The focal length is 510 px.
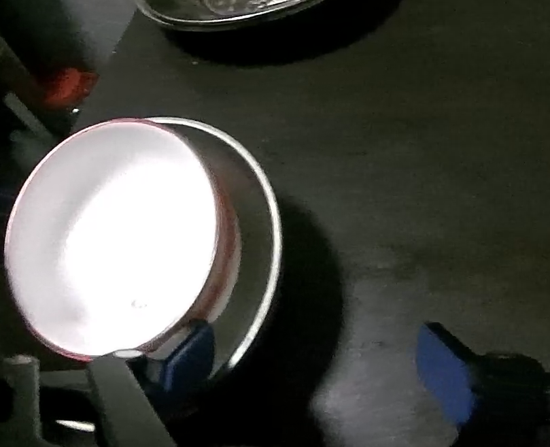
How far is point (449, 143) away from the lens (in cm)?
22.5

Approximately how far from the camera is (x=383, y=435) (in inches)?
6.84

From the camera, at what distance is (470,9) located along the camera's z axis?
0.264 m

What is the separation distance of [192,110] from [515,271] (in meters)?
0.185

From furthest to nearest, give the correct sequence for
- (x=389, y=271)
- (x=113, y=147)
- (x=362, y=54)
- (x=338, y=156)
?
(x=362, y=54) > (x=338, y=156) > (x=389, y=271) > (x=113, y=147)

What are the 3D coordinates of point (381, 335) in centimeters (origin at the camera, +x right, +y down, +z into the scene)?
(4.1, 4.4, 19.2)

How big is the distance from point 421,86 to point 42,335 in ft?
0.681

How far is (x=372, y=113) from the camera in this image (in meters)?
0.242

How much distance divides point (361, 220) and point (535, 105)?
0.109 meters

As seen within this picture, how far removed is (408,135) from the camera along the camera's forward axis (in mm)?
232

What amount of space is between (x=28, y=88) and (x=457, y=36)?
120.8 cm

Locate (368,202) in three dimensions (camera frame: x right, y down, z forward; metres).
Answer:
(0.041, -0.009, 0.221)

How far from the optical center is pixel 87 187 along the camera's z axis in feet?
0.613

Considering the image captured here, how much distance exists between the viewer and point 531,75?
0.233 m

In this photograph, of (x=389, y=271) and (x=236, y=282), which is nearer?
(x=236, y=282)

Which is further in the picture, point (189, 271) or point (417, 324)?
point (417, 324)

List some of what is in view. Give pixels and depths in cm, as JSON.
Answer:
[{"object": "metal bowl", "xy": [258, 241], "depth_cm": 16.0}, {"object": "tabletop", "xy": [546, 111], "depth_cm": 22.1}]

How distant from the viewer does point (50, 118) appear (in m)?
1.231
